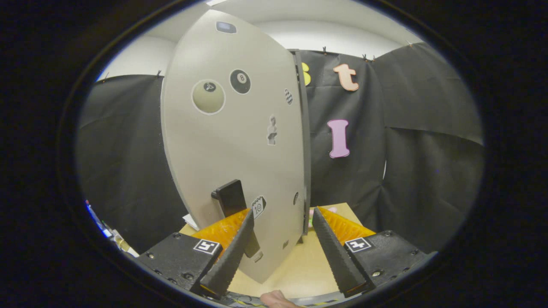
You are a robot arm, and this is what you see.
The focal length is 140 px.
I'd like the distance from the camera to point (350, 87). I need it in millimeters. ~801 millimeters.
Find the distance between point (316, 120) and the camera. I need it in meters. ~0.907 meters.
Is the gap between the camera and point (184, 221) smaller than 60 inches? Yes.
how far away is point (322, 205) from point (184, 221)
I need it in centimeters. ~124.4 centimeters.
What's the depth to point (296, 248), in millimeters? ~523 millimeters.
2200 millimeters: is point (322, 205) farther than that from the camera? No.
